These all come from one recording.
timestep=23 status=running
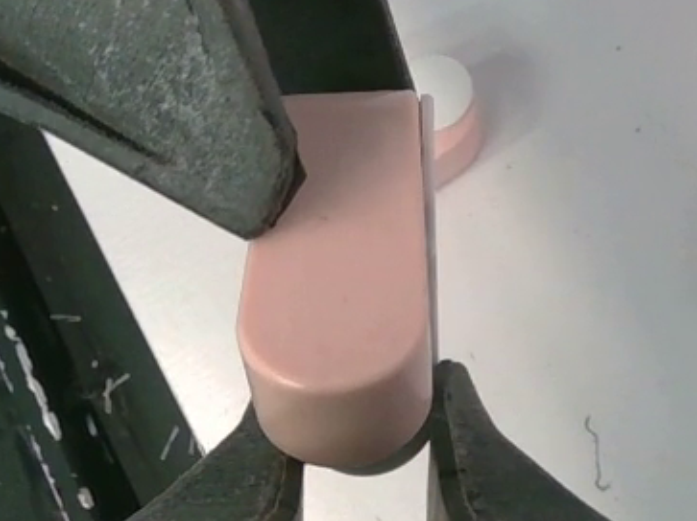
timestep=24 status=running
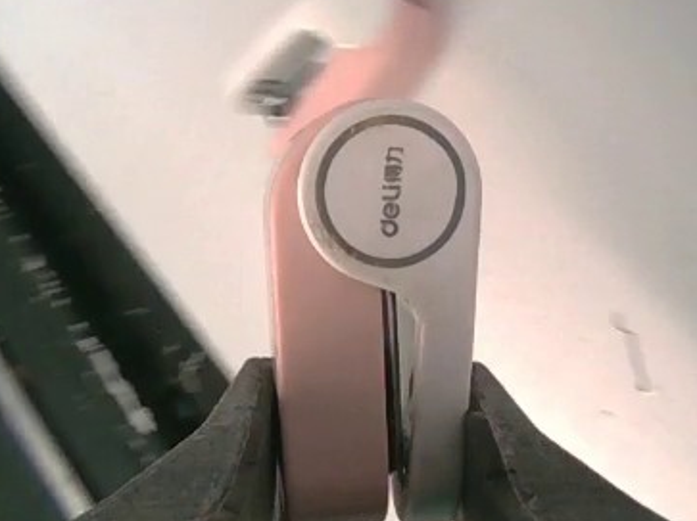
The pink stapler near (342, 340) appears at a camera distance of 11.3 cm.
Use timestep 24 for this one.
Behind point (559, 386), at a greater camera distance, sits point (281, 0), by 5.2 cm.
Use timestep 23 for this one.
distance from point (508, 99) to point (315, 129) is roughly 17.8 cm
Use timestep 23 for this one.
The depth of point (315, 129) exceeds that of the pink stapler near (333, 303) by 2.2 cm.
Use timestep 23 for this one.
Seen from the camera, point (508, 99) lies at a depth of 27.9 cm.
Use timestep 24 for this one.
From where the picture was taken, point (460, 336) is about 11.4 cm away.
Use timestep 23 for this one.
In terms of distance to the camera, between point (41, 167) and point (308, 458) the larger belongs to point (41, 167).
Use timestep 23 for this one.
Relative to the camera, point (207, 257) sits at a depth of 29.0 cm.
